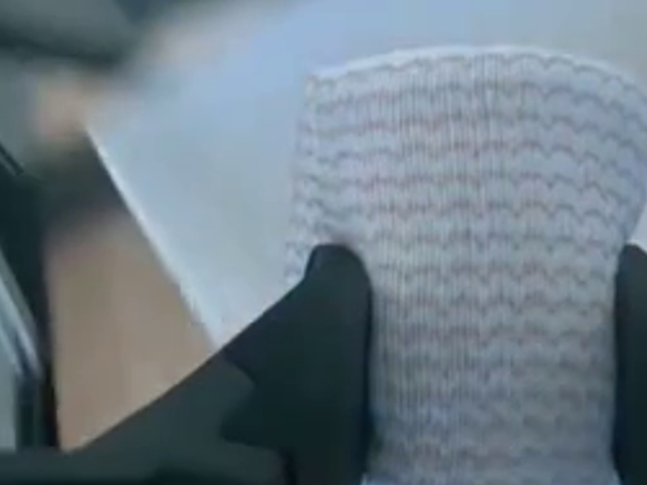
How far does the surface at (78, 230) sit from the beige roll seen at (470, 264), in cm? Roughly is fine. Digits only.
58

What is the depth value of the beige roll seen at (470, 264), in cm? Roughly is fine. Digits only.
10

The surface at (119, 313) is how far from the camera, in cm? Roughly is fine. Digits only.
59

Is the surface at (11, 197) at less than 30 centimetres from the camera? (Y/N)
N

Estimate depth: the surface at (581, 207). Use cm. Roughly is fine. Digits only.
10

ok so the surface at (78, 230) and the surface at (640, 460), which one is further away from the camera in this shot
surface at (78, 230)

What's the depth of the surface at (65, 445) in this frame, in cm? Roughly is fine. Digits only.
54

